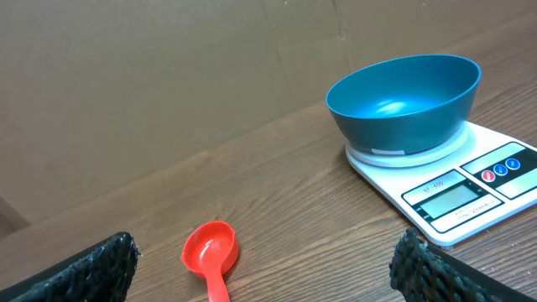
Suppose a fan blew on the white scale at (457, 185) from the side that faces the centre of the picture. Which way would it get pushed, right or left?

Right.

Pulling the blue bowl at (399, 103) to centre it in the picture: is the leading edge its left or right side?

Left.

